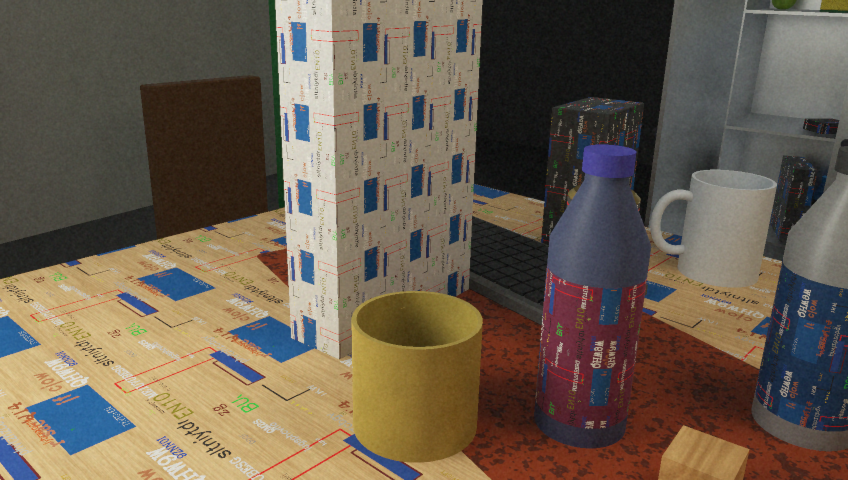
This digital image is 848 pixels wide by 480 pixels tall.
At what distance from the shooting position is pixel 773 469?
43.6 cm

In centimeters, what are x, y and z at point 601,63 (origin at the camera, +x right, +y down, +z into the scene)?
(102.8, -102.2, 409.0)

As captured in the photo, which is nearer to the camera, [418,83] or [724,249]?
[418,83]

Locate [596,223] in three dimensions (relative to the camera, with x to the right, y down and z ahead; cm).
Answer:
(10.0, -1.0, 41.0)

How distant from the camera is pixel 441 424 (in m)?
0.428

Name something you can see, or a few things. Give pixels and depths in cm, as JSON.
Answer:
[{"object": "mug", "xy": [720, 226], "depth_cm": 68.6}]

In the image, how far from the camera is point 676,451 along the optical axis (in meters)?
0.391

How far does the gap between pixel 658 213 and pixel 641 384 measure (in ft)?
0.799

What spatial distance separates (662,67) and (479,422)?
3.804 meters

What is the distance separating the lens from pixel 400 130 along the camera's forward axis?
0.545 m

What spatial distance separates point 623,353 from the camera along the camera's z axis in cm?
43.2

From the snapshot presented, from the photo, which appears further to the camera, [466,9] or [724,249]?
[724,249]

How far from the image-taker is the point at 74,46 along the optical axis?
2721 mm

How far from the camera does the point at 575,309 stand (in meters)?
0.423

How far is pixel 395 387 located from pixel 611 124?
0.408 m

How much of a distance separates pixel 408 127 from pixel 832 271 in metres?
0.306

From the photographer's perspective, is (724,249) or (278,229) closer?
(724,249)

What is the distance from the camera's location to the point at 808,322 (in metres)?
0.435
